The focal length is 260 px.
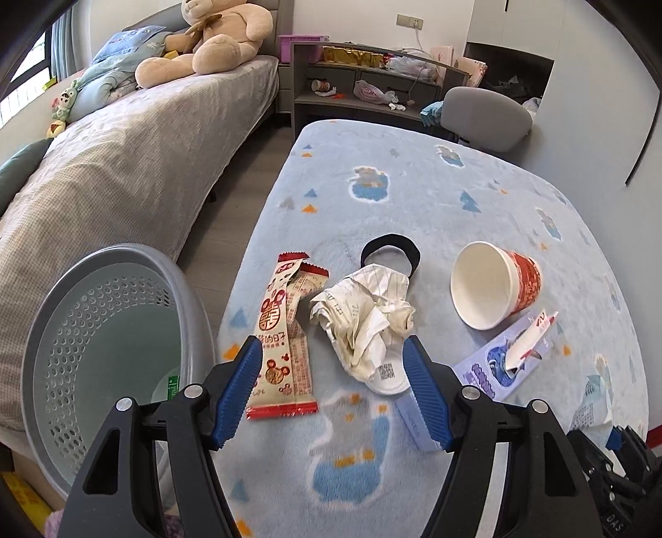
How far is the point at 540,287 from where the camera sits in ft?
0.592

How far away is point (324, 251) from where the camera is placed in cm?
23.8

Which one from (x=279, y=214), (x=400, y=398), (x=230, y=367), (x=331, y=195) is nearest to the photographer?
(x=230, y=367)

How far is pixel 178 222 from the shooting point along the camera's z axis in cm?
64.1

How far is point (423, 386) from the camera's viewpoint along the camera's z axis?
8.7 centimetres

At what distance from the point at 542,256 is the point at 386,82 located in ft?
4.440

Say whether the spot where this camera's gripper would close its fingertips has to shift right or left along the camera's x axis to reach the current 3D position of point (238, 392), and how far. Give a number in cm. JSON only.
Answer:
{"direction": "left", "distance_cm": 3.4}

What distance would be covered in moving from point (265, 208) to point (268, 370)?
18.1 centimetres

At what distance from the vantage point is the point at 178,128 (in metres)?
0.519

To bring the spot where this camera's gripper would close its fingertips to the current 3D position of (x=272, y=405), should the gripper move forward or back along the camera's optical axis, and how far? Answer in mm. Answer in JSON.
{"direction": "forward", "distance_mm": 20}

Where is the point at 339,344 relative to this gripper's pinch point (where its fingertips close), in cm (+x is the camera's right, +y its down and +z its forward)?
(0.4, 0.0, 0.9)

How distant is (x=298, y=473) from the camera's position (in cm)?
13.1

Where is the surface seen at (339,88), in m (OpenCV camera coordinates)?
(0.037, -1.084, 1.118)

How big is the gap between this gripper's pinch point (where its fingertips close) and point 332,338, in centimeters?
1.1

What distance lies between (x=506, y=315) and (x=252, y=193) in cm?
101.6

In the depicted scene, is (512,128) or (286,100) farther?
(286,100)

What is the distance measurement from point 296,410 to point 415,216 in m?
0.240

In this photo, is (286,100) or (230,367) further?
(286,100)

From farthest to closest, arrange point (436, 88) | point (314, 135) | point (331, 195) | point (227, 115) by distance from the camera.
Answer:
point (436, 88) → point (227, 115) → point (314, 135) → point (331, 195)

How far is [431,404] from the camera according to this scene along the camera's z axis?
0.077 m

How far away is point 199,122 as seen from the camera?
60.4 cm

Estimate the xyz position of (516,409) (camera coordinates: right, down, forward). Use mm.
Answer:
(66, 45, 65)

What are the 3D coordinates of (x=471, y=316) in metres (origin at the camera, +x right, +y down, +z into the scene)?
(0.122, 0.030, 0.199)

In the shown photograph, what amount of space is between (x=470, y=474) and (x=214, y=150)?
0.983 metres

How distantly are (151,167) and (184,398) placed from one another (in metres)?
0.648

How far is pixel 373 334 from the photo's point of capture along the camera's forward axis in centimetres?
14.4

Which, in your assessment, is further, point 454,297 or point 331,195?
point 331,195
